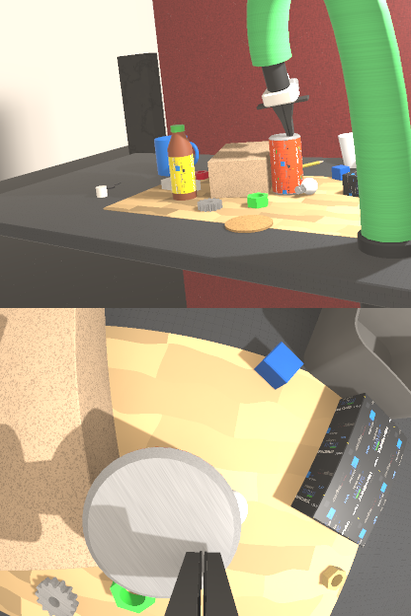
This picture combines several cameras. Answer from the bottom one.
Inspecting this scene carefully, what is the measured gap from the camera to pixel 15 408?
0.372ft

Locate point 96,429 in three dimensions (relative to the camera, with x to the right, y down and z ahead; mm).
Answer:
(-72, -22, 146)

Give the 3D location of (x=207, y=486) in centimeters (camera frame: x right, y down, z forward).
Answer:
(0.1, 0.9, 8.8)

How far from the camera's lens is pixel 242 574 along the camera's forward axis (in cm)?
22.0

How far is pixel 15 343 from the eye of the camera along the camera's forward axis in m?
0.110

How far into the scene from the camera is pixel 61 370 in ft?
0.381

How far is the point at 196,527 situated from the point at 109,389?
16.0cm

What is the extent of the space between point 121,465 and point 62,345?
96 mm

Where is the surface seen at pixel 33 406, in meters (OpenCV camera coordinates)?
(-0.103, -0.035, 0.115)

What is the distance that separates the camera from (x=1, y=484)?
4.49 inches

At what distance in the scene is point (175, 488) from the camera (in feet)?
0.283

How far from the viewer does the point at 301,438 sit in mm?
220

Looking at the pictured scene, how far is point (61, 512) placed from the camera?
120mm

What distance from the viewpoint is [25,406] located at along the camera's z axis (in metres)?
0.114
